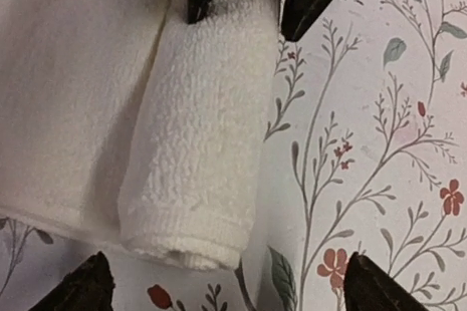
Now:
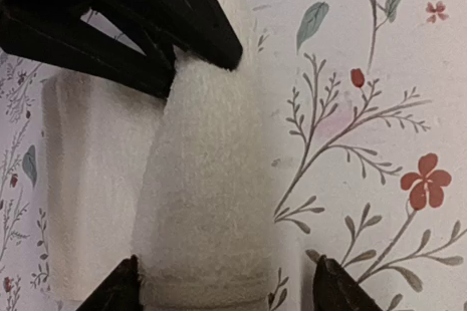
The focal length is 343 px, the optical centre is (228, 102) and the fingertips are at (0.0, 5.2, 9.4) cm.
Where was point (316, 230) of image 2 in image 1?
[389, 213]
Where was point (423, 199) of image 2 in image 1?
[450, 208]
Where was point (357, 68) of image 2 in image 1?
[421, 102]
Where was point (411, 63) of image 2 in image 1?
[450, 116]
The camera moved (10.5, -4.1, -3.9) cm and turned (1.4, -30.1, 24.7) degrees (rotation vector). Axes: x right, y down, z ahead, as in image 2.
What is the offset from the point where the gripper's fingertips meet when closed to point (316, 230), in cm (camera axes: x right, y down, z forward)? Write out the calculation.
Same point in image 1: (389, 213)
Lens distortion: too large to triangulate
Estimated depth ≈ 11.3 cm
Right of the camera ≈ 3.1 cm
Down from the camera ≈ 4.5 cm
From the fingertips = (right, down, depth) − fingertips = (3.1, 4.5, 11.3) − (0.0, 5.2, 9.4) = (3.1, -0.7, 1.9) cm
Between the fingers? no
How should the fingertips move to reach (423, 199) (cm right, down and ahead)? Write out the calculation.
Same point in image 1: (450, 208)
Lens distortion: too large to triangulate
Estimated depth ≈ 9.9 cm
Right of the camera ≈ 6.5 cm
Down from the camera ≈ 3.2 cm
From the fingertips = (right, down, depth) − fingertips = (6.5, 3.2, 9.9) − (0.0, 5.2, 9.4) = (6.5, -2.0, 0.5) cm
Between the fingers? no
